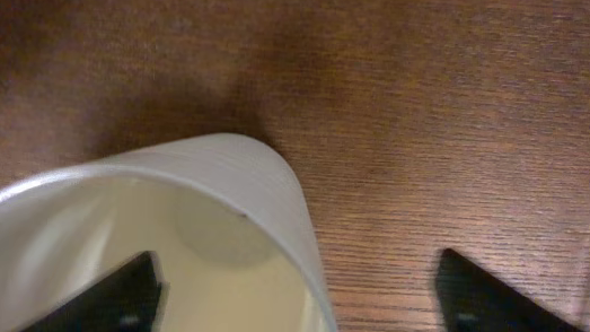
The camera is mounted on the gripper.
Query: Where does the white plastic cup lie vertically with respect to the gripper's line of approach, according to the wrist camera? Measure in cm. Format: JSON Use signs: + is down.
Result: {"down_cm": -2.2}
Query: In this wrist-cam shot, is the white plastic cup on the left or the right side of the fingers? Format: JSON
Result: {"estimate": "left"}
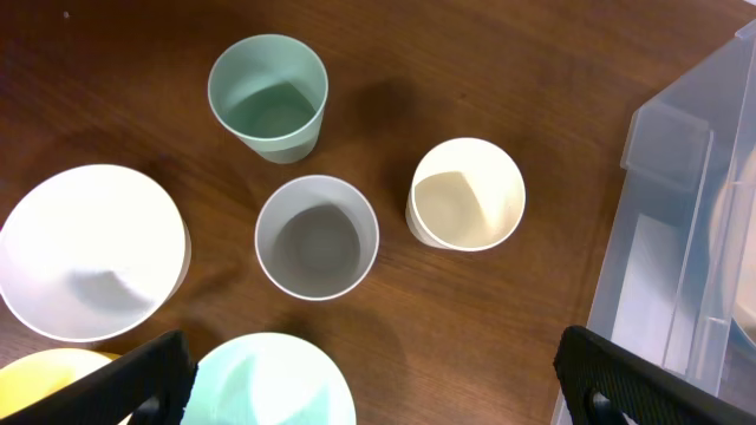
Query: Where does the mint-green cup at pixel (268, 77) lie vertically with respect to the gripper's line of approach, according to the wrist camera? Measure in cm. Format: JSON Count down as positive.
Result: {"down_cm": -3.7}
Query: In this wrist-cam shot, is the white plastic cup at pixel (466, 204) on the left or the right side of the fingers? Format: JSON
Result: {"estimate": "right"}
